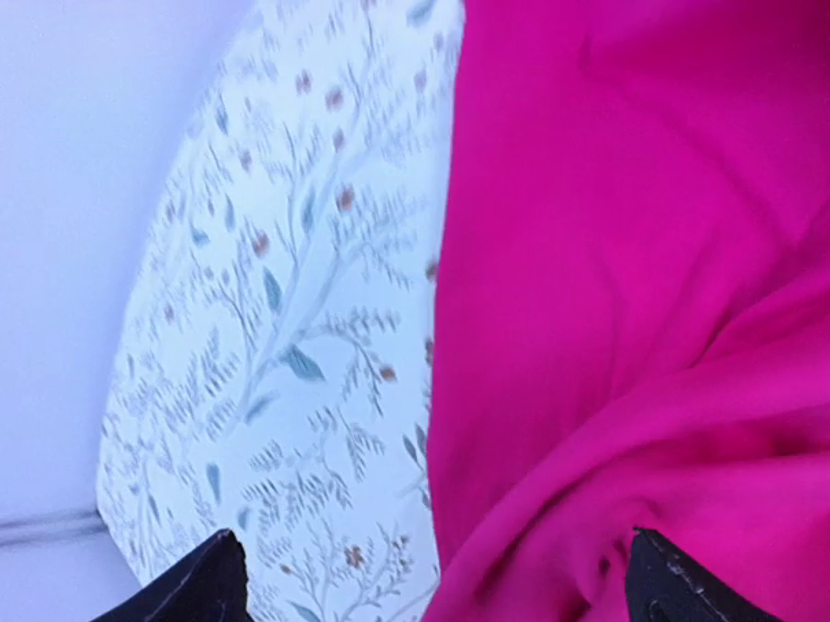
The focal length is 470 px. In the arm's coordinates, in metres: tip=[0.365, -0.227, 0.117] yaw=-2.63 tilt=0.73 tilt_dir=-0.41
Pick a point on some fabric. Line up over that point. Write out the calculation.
Fabric: at (656, 302)
Spot straight below the gripper: (555, 471)
Offset right in the picture ≈ 0.044 m
Offset up in the picture ≈ 0.067 m
Picture right, in the arm's axes = (cos(yaw), sin(yaw)) = (cos(-2.63), sin(-2.63)) = (-0.872, -0.490)
Picture up, in the arm's axes = (-sin(yaw), cos(yaw)) = (0.490, -0.872)
Move = offset right × picture right + offset up × picture up = 0.044 × (-0.872, -0.490) + 0.067 × (0.490, -0.872) = (-0.006, -0.080) m
Target = tip + move = (0.365, -0.227) + (-0.006, -0.080) = (0.359, -0.307) m
Distance to move = √((-0.006)² + (-0.080)²) = 0.080 m
Lined up to begin with (within 0.02 m)? 0.080 ≥ 0.02, so no
